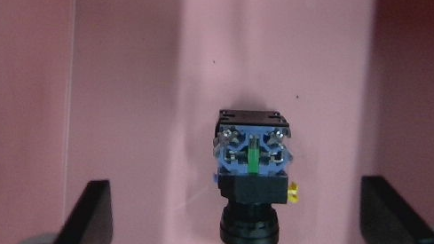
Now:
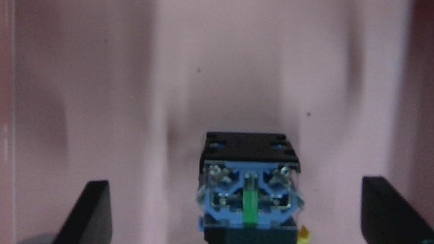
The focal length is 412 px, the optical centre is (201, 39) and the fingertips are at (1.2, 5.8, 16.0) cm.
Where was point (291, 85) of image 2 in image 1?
[284, 75]
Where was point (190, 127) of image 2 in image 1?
[206, 106]
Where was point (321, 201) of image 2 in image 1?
[307, 166]
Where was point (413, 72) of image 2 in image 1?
[376, 69]
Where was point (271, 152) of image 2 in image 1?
[269, 120]
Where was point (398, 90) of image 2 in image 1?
[365, 81]
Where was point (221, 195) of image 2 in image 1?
[231, 152]
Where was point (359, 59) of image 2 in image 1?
[335, 57]
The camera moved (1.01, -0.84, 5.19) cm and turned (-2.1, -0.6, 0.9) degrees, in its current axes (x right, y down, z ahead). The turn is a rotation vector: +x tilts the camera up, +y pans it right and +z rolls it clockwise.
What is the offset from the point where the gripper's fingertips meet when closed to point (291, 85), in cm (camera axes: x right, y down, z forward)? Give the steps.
In image 1: (284, 75)
Lens distortion: small
With the camera's turn undone = (284, 75) rotated by (2.1, 0.6, -0.9) degrees = (289, 59)
Shift in y = 59 − 85 = -26 px
Pixels from centre = 59 − 39 = 20 px
Depth = (focal length × move down − pixels from centre × move ahead) ÷ shift = (412 × (-0.84) − 20 × 5.19) ÷ (-26) = (-346.08 − 103.8) ÷ (-26) = -449.88 ÷ (-26) = 17.3 cm
Right of the camera = (x − centre x) × depth ÷ focal length = (291 − 201) × 17.3 ÷ 412 = 3.8 cm
Down from the camera = (y − centre y) × depth ÷ focal length = (85 − 39) × 17.3 ÷ 412 = 1.9 cm
From the fingertips = (right, down, depth) − fingertips = (3.8, 1.9, 17.3) − (1.2, 5.8, 16.0) = (2.6, -3.9, 1.3) cm
If I closed now, would that point be between the fingertips? no
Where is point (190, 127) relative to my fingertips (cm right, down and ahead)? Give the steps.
In image 1: (206, 106)
Lens distortion: small
With the camera's turn undone = (206, 106) rotated by (2.1, 0.6, -0.9) degrees = (211, 90)
Shift in y = 90 − 127 = -37 px
Pixels from centre = 90 − 39 = 51 px
Depth = (focal length × move down − pixels from centre × move ahead) ÷ shift = (412 × (-0.84) − 51 × 5.19) ÷ (-37) = (-346.08 − 264.69) ÷ (-37) = -610.77 ÷ (-37) = 16.5 cm
Right of the camera = (x − centre x) × depth ÷ focal length = (190 − 201) × 16.5 ÷ 412 = -0.4 cm
Down from the camera = (y − centre y) × depth ÷ focal length = (127 − 39) × 16.5 ÷ 412 = 3.5 cm
From the fingertips = (right, down, depth) − fingertips = (-0.4, 3.5, 16.5) − (1.2, 5.8, 16.0) = (-1.6, -2.3, 0.5) cm
If I closed now, would that point be between the fingertips? no
